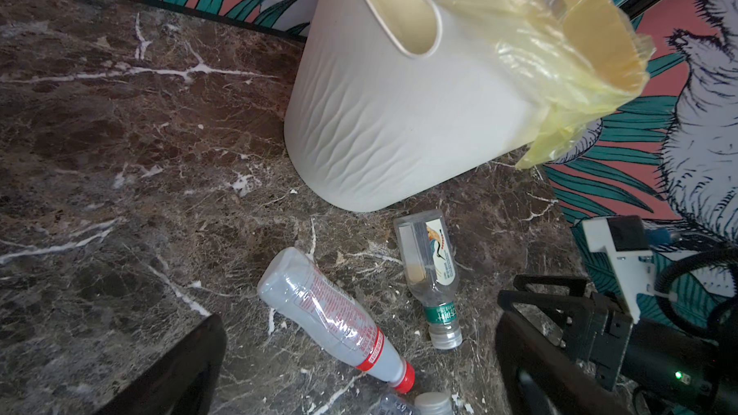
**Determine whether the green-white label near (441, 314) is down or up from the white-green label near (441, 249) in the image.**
Down

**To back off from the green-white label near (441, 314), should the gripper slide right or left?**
Left

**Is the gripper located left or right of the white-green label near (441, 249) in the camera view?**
Left

